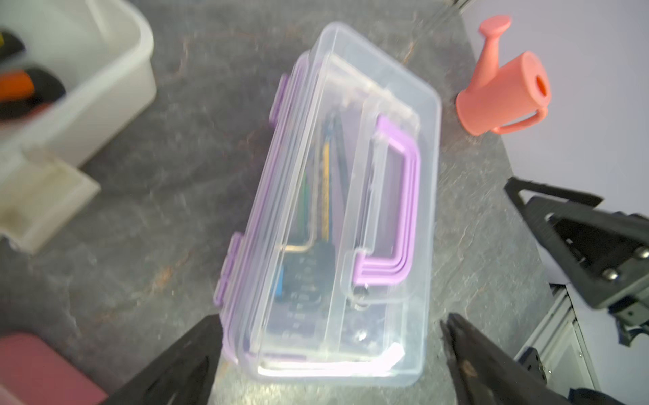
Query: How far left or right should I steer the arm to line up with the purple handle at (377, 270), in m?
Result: Looks like 0.039 metres to the right.
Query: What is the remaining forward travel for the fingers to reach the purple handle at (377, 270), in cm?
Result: 7.0 centimetres from the fingertips.
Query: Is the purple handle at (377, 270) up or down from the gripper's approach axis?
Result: Move the gripper down.
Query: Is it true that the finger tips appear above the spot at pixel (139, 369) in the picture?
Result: Yes.
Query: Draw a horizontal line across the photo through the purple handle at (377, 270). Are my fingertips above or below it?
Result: The fingertips appear below the purple handle at (377, 270) in the photo.
